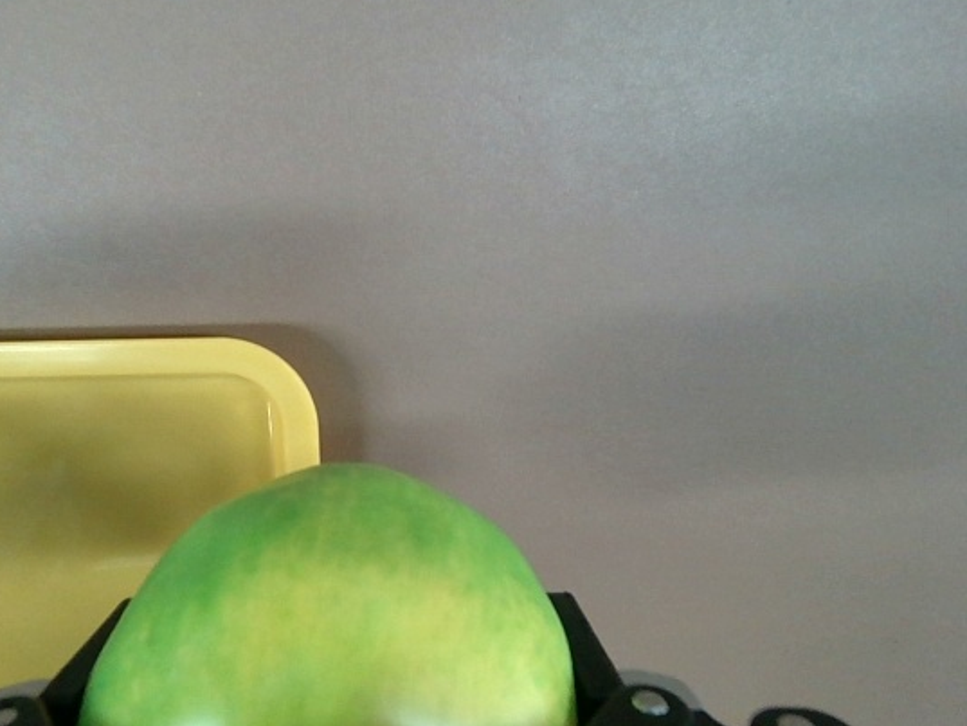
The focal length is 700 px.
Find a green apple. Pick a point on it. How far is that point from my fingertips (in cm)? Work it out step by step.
Where the fingertips would meet: at (349, 611), depth ≈ 16.4 cm
Green apple: at (344, 629), depth ≈ 10.0 cm
Forward = object depth - fingertip depth = 10.0 - 16.4 = -6.4 cm
Right of the fingertips ≈ 0.4 cm
Down from the fingertips ≈ -2.1 cm
Distance = √(forward² + right² + down²) = √((-6.4)² + 0.4² + (-2.1)²) = 6.7 cm
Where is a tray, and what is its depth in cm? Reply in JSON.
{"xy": [4, 485], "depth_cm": 30.9}
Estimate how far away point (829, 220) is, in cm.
28.6
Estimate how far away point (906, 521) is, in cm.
32.3
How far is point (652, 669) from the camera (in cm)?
34.5
